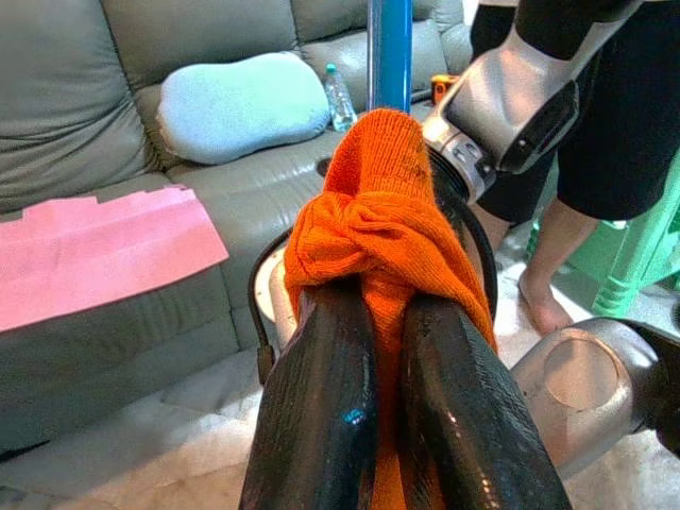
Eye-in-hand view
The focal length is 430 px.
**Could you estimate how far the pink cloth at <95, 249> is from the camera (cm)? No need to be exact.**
83 cm

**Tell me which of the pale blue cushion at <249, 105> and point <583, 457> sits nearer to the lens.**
point <583, 457>

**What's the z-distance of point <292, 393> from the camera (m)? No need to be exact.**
0.06 m

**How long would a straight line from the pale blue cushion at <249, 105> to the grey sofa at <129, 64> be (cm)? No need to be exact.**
32 cm

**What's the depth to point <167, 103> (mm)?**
1069 mm

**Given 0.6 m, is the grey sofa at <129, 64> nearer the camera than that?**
nope

